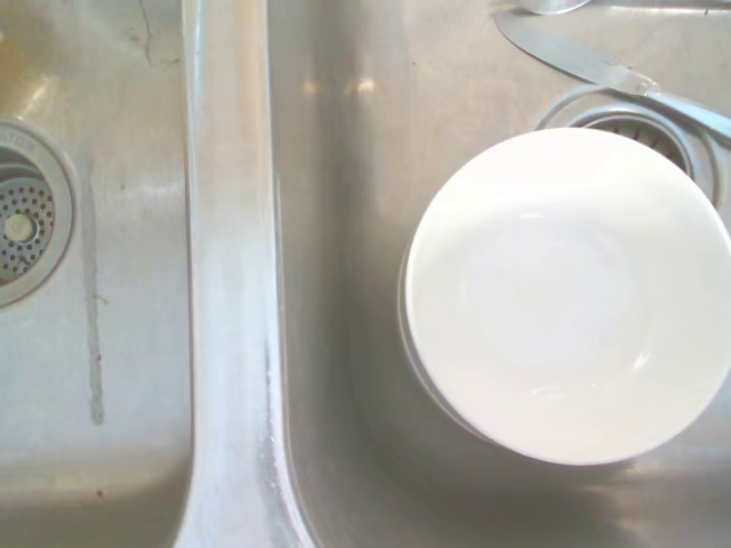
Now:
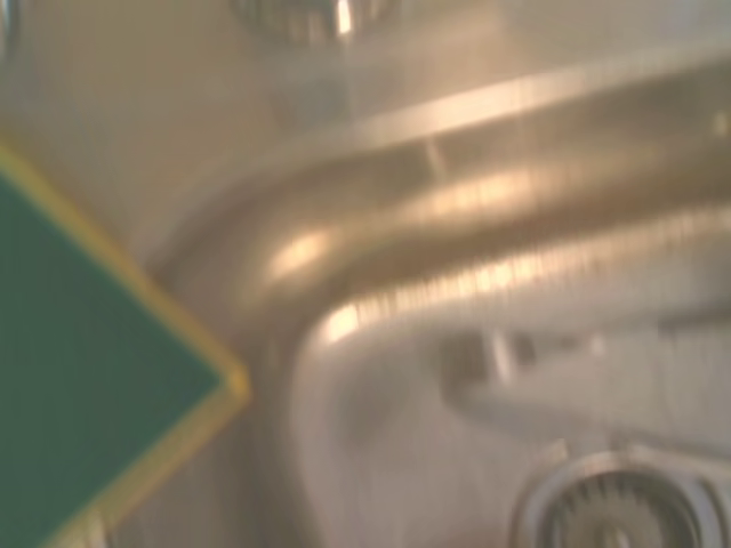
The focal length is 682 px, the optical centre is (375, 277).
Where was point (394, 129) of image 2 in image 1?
out of view
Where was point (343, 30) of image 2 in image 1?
out of view
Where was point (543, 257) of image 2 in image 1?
out of view
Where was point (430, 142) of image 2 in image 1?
out of view
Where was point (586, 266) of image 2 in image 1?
out of view
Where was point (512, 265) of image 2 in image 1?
out of view
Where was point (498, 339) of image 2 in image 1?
out of view
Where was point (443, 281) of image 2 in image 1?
out of view
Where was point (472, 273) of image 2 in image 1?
out of view
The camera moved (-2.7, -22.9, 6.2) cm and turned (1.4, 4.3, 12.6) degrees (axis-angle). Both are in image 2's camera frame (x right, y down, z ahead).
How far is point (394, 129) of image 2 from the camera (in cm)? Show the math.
In image 1: out of view, so can't triangulate
Depth by eye ~ 38.1 cm
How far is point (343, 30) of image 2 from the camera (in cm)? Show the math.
In image 1: out of view, so can't triangulate
Depth by eye ~ 38.4 cm
